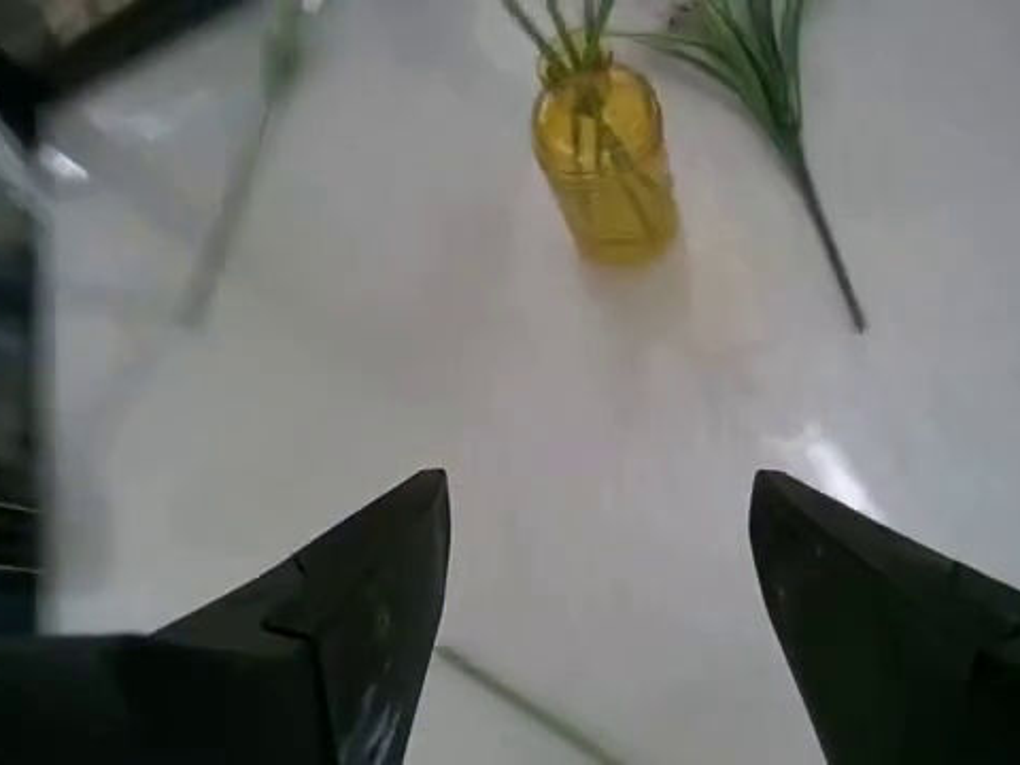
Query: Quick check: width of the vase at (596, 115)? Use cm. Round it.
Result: Something like 6cm.
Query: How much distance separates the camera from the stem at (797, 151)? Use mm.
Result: 394mm or so.
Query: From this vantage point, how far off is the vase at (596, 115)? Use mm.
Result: 311mm.
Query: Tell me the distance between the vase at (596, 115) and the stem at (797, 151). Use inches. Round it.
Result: Just about 6in.
